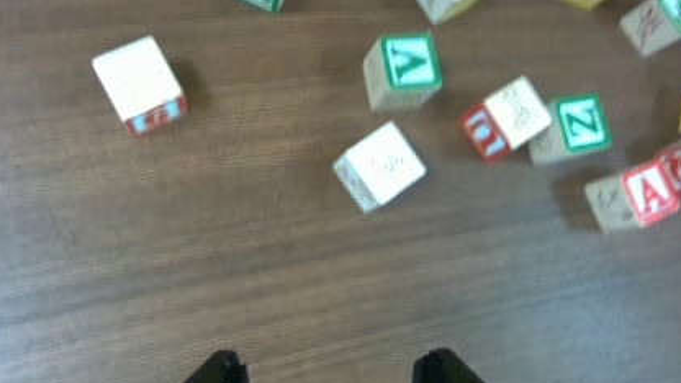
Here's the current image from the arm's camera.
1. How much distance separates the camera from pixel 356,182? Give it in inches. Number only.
10
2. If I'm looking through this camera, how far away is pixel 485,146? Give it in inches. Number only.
12
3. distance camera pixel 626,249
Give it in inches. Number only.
12
